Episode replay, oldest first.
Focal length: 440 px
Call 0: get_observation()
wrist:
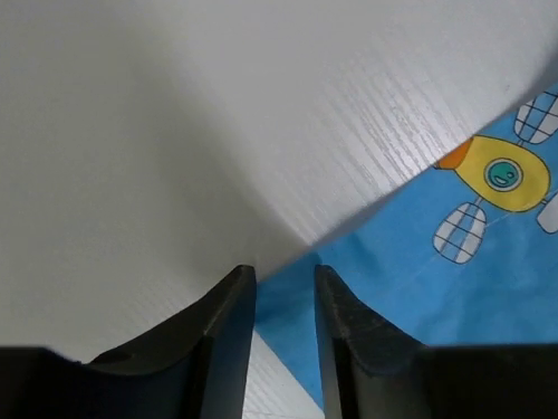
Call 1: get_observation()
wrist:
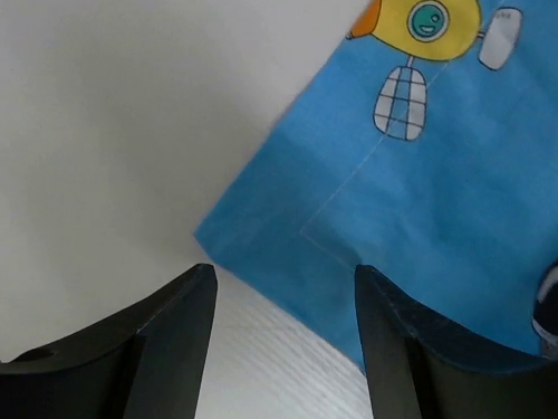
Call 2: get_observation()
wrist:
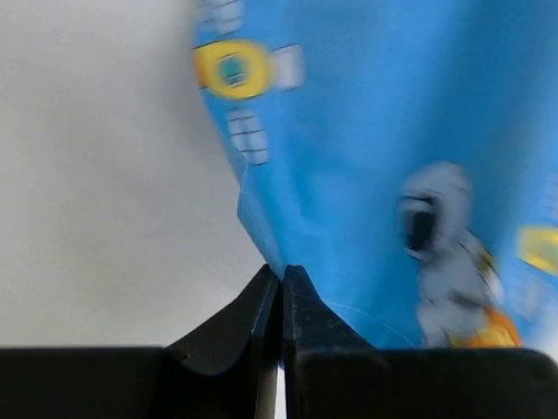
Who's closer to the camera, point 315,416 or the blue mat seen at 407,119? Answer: Point 315,416.
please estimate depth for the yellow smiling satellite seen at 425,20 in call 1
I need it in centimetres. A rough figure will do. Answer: 13 cm.
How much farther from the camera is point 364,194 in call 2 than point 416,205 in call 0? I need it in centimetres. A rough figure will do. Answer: 5 cm.
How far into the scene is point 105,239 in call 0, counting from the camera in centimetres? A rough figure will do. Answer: 15 cm.
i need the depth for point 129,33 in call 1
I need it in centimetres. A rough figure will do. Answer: 14 cm.
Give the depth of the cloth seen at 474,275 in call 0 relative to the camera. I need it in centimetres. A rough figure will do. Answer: 15 cm.
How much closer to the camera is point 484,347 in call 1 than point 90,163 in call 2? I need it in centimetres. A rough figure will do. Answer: 13 cm.
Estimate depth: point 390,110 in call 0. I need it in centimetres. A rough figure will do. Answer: 14 cm.
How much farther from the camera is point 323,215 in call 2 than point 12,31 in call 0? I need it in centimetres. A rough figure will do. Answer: 6 cm.
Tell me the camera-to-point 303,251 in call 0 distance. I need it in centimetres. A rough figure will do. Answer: 15 cm.
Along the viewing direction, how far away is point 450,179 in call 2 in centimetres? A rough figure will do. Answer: 19 cm.
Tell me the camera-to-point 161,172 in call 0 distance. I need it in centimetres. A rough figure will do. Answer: 14 cm.
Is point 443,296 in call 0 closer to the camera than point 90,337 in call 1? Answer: No.
